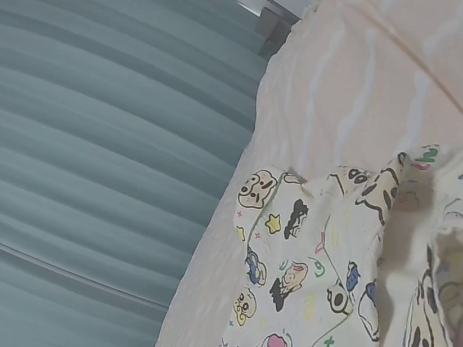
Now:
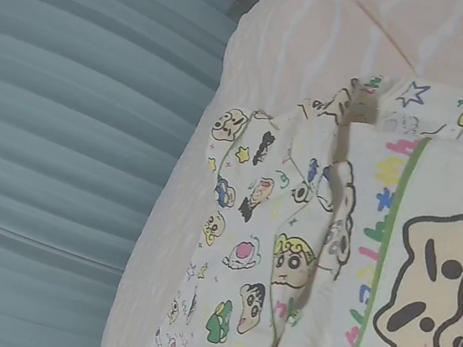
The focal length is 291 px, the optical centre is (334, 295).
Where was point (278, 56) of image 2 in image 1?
[306, 107]
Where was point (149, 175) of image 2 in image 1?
[189, 213]
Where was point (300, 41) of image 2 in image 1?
[330, 89]
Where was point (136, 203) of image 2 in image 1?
[177, 241]
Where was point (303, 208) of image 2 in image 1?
[342, 323]
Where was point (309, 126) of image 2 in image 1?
[346, 210]
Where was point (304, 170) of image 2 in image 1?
[342, 271]
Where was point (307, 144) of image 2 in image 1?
[344, 238]
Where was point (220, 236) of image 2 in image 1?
[251, 318]
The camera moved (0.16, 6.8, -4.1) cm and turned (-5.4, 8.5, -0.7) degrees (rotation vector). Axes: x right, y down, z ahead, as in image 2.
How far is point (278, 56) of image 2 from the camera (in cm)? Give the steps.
Same point in image 1: (306, 107)
Lens distortion: too large to triangulate
Depth by eye ≈ 30.6 cm
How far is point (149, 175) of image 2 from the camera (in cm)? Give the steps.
Same point in image 1: (189, 213)
Lens distortion: too large to triangulate
Depth by eye ≈ 133.2 cm
